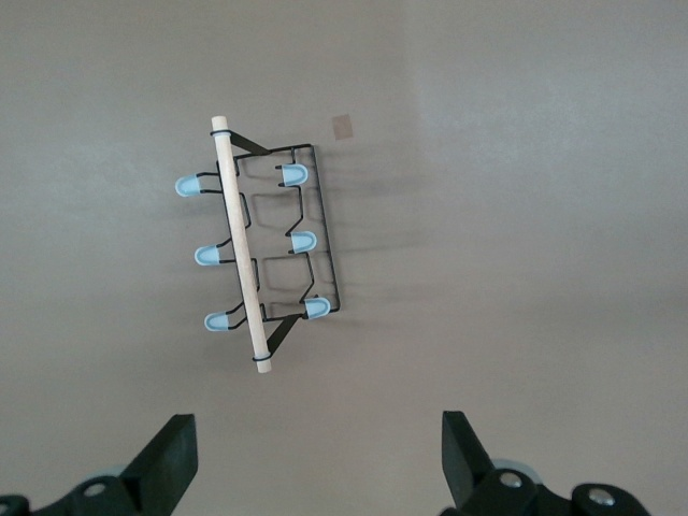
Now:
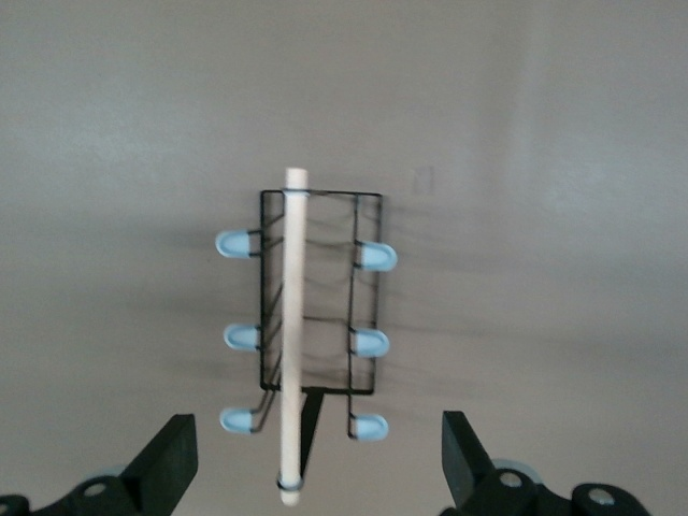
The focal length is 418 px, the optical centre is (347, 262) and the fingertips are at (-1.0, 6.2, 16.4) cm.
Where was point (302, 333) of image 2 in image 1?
[246, 238]
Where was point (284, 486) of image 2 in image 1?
[257, 359]
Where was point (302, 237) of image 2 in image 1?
[231, 166]
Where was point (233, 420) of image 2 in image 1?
[214, 322]
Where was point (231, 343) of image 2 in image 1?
[201, 262]
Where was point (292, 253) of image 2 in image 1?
[226, 178]
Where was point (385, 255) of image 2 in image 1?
[300, 172]
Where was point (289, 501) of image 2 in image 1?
[264, 370]
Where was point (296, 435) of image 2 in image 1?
[257, 317]
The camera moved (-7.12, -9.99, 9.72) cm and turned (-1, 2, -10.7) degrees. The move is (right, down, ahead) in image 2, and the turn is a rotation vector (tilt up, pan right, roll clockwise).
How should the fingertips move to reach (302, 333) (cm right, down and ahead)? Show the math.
Match in image 1: (246, 238)
Lens distortion: small
Corrected for the turn = (246, 238) rotated by (1, -2, 10.7) degrees = (237, 211)
Disparity in y = 211 - 333 = -122 px
Pixels from centre = 211 - 262 = -51 px
Depth = (focal length * move down - pixels from centre * move ahead) / disparity = (418 * (-9.99) - (-51) * 9.72) / (-122) = (-4175.82 - (-495.72)) / (-122) = -3680.1 / (-122) = 30.2 cm
Right of the camera = (x - centre x) * depth / focal length = (302 - 347) * 30.2 / 418 = -3.3 cm
Down from the camera = (y - centre y) * depth / focal length = (333 - 262) * 30.2 / 418 = 5.1 cm
From the fingertips = (right, down, depth) - fingertips = (-3.3, 5.1, 30.2) - (-1.0, 6.2, 16.4) = (-2.3, -1.1, 13.8) cm
Between the fingers? no
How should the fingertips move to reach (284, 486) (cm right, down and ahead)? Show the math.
Match in image 1: (257, 359)
Lens distortion: small
Corrected for the turn = (257, 359) rotated by (1, -2, 10.7) degrees = (226, 332)
Disparity in y = 332 - 486 = -154 px
Pixels from centre = 332 - 262 = 70 px
Depth = (focal length * move down - pixels from centre * move ahead) / disparity = (418 * (-9.99) - 70 * 9.72) / (-154) = (-4175.82 - 680.4) / (-154) = -4856.22 / (-154) = 31.5 cm
Right of the camera ~ -4.8 cm
Down from the camera ~ 17.0 cm
From the fingertips = (right, down, depth) - fingertips = (-4.8, 17.0, 31.5) - (-1.0, 6.2, 16.4) = (-3.8, 10.8, 15.1) cm
Between the fingers? no
